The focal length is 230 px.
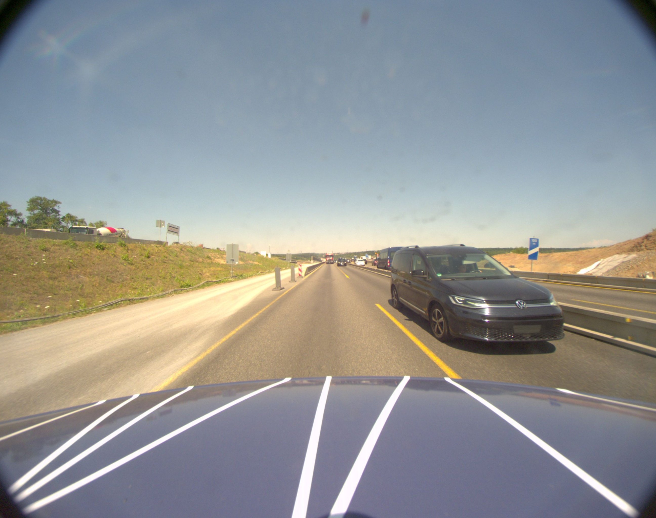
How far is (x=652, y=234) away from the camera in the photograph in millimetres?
31675

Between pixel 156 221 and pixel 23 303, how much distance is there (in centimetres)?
1748

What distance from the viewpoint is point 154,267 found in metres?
18.0

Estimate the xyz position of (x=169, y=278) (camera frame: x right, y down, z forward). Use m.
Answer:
(-12.07, 1.30, 17.39)

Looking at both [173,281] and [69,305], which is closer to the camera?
[69,305]

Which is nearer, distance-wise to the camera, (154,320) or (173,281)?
(154,320)

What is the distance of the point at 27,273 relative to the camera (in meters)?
10.4

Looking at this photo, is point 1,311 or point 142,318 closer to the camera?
point 142,318

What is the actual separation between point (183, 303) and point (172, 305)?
0.46 m

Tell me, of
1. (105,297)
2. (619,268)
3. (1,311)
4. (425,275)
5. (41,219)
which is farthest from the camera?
(41,219)

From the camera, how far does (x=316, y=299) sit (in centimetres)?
967

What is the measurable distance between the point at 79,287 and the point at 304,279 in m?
13.2

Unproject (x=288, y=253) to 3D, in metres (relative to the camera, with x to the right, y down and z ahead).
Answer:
(-10.13, -1.92, 56.58)

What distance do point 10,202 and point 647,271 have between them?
407 ft

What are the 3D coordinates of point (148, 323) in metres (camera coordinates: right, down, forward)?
(-5.22, 1.81, 6.67)

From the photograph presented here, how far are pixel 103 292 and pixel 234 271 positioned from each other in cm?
1682

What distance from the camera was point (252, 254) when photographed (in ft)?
172

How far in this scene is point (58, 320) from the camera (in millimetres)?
7340

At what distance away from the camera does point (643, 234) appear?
1264 inches

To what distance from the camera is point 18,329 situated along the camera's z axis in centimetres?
684

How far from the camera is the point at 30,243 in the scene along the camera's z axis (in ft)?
40.1

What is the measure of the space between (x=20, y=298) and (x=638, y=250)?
5888cm

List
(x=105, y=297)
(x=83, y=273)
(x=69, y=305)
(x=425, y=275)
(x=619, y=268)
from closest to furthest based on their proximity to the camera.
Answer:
(x=425, y=275), (x=69, y=305), (x=105, y=297), (x=83, y=273), (x=619, y=268)
